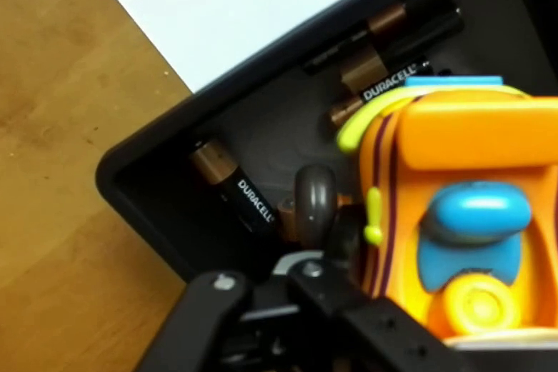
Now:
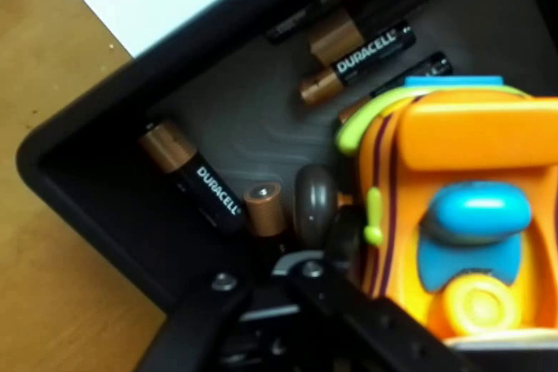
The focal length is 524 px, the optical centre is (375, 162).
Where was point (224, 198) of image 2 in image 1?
[260, 207]
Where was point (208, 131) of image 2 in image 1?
[249, 148]
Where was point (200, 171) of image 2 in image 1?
[240, 183]
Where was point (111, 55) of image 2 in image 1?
[165, 80]
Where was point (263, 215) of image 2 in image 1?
[294, 223]
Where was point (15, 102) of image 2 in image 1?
[79, 120]
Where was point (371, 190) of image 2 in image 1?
moved
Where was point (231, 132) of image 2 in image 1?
[267, 149]
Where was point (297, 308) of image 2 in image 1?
on the gripper
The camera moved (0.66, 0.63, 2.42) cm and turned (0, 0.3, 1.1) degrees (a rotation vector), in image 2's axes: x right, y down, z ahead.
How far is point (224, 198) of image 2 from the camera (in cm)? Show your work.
Same point in image 1: (260, 207)
Lens distortion: small
With the camera's turn undone = (260, 207) rotated by (0, -0.3, -1.1) degrees = (258, 209)
Disparity in x = 258 - 224 = 34 px
Pixels from centre = 258 - 375 = -117 px
Depth = (focal length * move right - pixels from centre * move ahead) / disparity = (524 * 0.66 - (-117) * 2.42) / 34 = (345.84 - (-283.14)) / 34 = 628.98 / 34 = 18.5 cm
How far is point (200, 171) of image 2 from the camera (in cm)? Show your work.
Same point in image 1: (240, 183)
Lens distortion: small
With the camera's turn undone = (240, 183) rotated by (0, -0.3, -1.1) degrees = (237, 186)
Disparity in x = 237 - 200 = 37 px
Pixels from centre = 237 - 375 = -138 px
Depth = (focal length * move right - pixels from centre * move ahead) / disparity = (524 * 0.66 - (-138) * 2.42) / 37 = (345.84 - (-333.96)) / 37 = 679.8 / 37 = 18.4 cm
